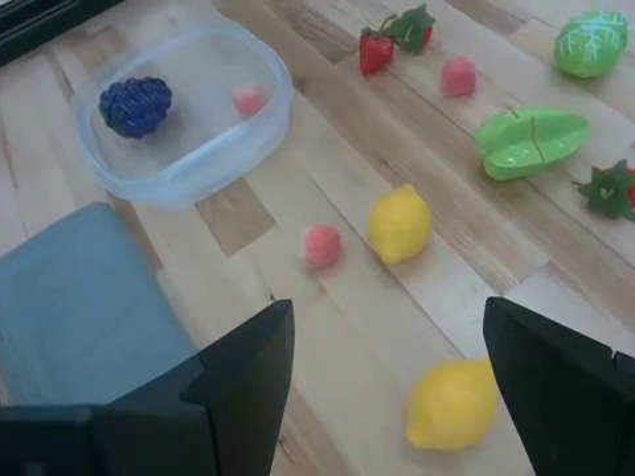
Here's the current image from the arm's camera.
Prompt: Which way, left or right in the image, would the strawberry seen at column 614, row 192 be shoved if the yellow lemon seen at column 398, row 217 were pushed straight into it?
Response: right

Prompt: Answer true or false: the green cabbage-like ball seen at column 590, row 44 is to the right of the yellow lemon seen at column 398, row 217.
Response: true

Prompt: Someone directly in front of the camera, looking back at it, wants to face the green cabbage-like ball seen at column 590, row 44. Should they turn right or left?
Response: left

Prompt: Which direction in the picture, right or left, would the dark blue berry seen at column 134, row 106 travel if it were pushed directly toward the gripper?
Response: right

